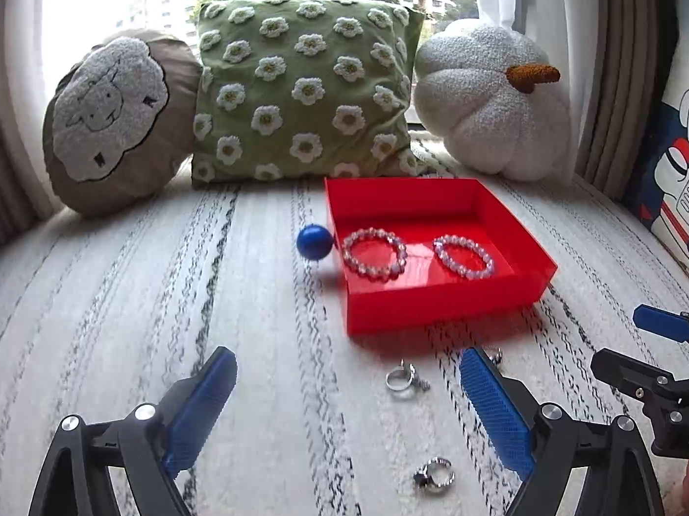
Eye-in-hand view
> Suppose the right arm holds the red tray near (443, 307) and the left arm holds the blue ball, each across its width. Which arm has its fingers farther apart, right arm or left arm?
Right arm
> Turning the image 90 degrees counterclockwise, in which half would the sheep cushion near (110, 118) land, bottom or top?
Bottom
